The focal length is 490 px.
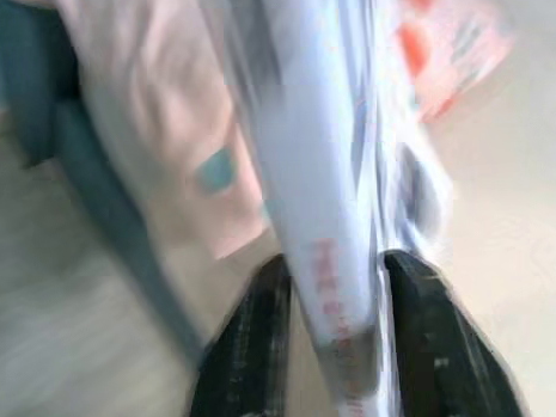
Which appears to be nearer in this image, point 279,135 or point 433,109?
point 279,135

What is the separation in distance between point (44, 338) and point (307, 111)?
831mm

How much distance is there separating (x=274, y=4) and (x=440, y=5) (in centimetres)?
61.4

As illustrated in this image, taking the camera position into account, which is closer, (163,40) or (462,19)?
(163,40)

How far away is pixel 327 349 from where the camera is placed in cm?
8.8

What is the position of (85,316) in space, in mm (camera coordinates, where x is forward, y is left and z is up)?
(806, 309, -173)

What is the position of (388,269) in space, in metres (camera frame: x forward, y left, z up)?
(0.087, -0.020, -0.011)

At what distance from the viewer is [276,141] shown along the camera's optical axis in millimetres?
63

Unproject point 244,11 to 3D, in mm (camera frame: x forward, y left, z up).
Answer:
(63, 4, 25)

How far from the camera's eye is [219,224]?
41.5 centimetres

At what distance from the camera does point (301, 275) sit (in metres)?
0.076

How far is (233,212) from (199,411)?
35.1 cm

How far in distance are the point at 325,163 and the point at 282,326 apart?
2.6 cm

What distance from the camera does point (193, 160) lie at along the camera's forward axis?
0.436 metres

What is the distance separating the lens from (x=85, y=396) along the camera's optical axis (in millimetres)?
764

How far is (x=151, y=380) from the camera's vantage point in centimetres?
79.4

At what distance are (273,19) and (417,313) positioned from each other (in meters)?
0.047

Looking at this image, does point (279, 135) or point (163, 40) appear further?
point (163, 40)

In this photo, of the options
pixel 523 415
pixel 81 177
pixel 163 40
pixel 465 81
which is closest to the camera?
pixel 523 415

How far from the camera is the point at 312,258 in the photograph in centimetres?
7.3

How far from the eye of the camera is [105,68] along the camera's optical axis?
0.496 m

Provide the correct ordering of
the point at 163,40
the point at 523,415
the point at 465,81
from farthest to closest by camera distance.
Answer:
the point at 465,81 > the point at 163,40 > the point at 523,415
